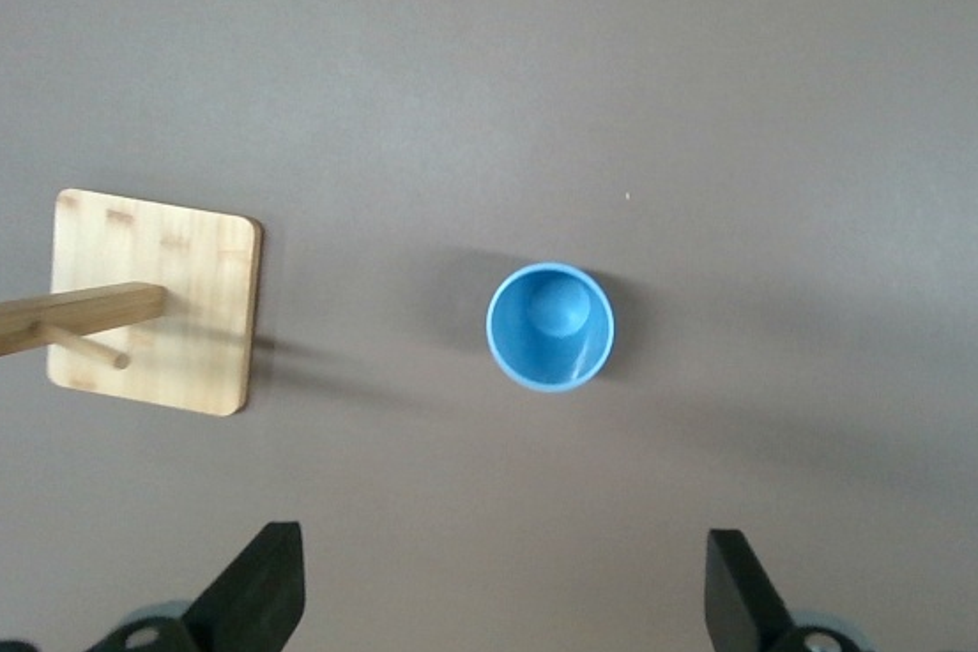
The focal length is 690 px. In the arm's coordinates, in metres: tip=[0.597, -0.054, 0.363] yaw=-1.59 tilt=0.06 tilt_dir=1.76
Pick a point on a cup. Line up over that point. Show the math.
Cup: pixel (549, 327)
Where the gripper would land: (562, 346)
Offset right in the image: about -0.010 m
Offset up in the image: about 0.011 m
Image right, in the arm's axes = (cos(yaw), sin(yaw)) = (cos(-1.59), sin(-1.59)) = (-0.019, -1.000)
Image up, in the arm's axes = (-sin(yaw), cos(yaw)) = (1.000, -0.019)
Move = offset right * image right + offset up * image up = -0.010 * (-0.019, -1.000) + 0.011 * (1.000, -0.019) = (0.011, 0.010) m
Goal = tip + move = (0.597, -0.054) + (0.011, 0.010) = (0.608, -0.044) m
Length of the move = sqrt(0.011^2 + 0.010^2) = 0.015 m
Lined up already (within 0.02 m)? 0.015 < 0.02, so yes
